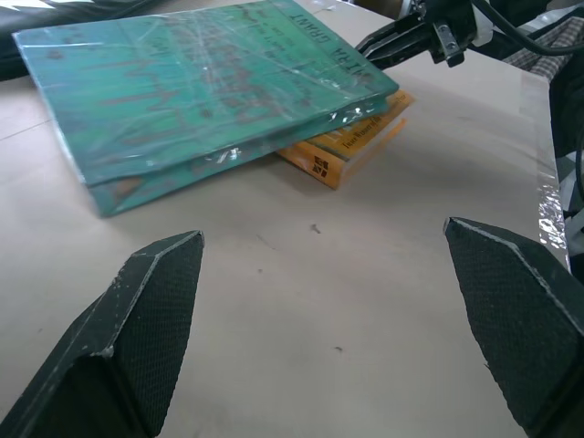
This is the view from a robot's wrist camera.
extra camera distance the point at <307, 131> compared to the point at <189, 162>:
4.1 centimeters
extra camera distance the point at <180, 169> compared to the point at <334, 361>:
5.6 centimeters
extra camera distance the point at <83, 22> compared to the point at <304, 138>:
4.0 centimeters
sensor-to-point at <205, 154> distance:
21.2 centimeters
